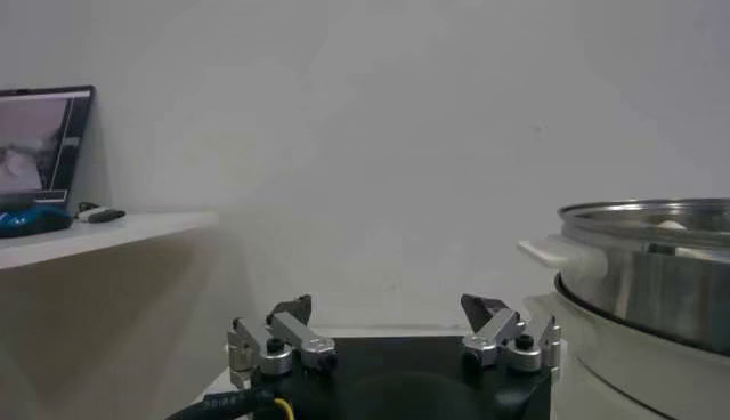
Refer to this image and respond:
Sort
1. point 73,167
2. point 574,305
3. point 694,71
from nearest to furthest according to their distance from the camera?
point 574,305
point 694,71
point 73,167

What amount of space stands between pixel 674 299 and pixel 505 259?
39.0cm

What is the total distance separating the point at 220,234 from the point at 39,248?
0.344m

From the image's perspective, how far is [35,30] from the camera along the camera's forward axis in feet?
2.262

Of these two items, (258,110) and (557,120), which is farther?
(258,110)

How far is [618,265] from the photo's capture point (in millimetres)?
264

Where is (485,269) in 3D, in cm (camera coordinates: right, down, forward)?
(19.5, 9.4, 62.7)

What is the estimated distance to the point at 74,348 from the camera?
2.483ft

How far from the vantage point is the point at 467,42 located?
59.1cm

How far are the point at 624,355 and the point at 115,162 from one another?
80.9cm

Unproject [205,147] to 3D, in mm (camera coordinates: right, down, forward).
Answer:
(-291, -117, 668)

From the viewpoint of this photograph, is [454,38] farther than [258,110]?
No

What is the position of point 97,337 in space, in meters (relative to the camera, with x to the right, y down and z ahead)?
(-0.546, 0.249, 0.747)

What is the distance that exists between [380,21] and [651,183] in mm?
499

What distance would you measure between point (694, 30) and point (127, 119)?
937 millimetres

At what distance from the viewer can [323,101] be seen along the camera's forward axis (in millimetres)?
631

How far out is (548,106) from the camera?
58.5 centimetres

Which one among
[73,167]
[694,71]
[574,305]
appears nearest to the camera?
[574,305]

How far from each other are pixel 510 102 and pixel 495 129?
4.8cm

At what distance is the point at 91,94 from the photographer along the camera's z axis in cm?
68.2

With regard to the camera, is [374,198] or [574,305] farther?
[374,198]

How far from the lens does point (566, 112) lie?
582 mm

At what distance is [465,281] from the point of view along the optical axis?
63.4cm
